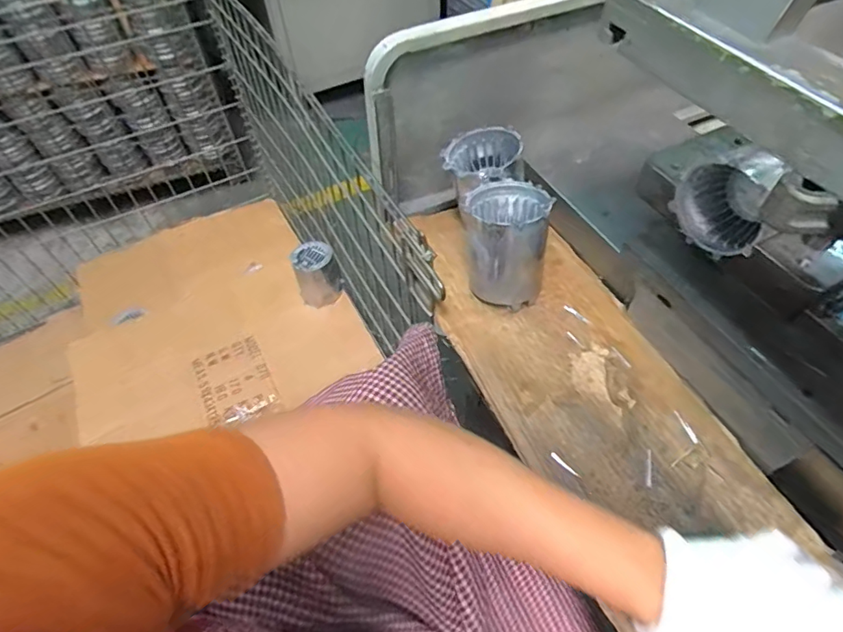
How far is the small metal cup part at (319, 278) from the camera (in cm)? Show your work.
Edges: (308, 241), (328, 305)
True size ≈ 14.8 cm
Size in the image = √((328 − 308)² + (305 − 241)²) = 67 px
Focal length ≈ 500 px
Distance = focal length × true size ÷ size in the image = 500 × 14.8 ÷ 67 = 110.4 cm
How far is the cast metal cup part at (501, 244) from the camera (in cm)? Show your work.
Edges: (507, 178), (507, 307)
True size ≈ 15.2 cm
Size in the image = 307 − 178 = 129 px
Distance = focal length × true size ÷ size in the image = 500 × 15.2 ÷ 129 = 58.9 cm
